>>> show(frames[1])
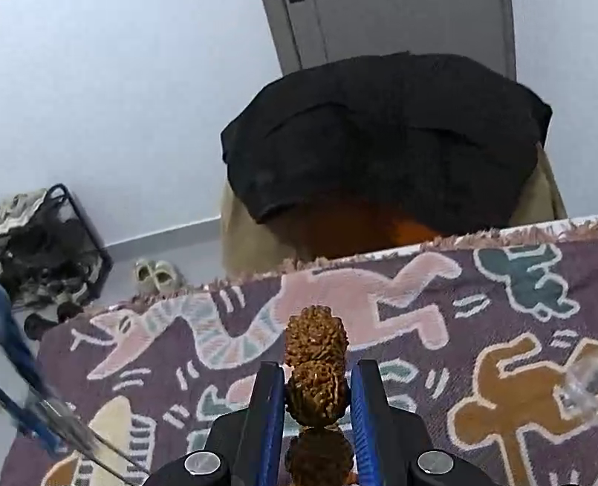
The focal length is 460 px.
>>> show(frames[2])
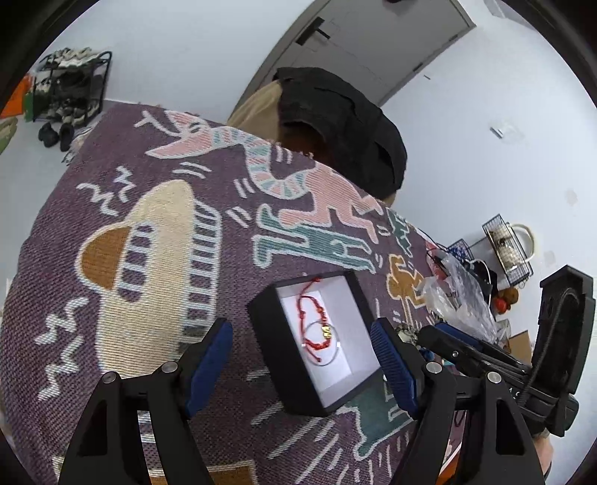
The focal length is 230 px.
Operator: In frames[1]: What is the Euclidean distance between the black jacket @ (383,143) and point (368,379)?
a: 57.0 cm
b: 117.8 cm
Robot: a
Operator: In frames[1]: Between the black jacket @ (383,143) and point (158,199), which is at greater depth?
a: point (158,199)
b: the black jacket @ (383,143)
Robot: a
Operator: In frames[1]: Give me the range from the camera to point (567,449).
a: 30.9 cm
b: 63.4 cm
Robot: a
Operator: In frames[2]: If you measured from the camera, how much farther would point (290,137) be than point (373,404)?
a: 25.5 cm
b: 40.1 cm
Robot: a
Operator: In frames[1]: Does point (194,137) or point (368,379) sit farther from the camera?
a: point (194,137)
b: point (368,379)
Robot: a
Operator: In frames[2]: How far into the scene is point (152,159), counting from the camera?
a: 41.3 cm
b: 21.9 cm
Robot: b
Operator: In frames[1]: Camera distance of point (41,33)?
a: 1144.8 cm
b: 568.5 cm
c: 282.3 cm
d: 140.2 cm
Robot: d
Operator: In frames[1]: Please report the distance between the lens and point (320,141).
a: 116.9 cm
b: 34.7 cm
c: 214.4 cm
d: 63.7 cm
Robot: d
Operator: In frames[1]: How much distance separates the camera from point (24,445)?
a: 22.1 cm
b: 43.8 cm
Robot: b
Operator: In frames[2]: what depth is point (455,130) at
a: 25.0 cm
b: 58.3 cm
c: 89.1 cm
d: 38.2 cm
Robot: c
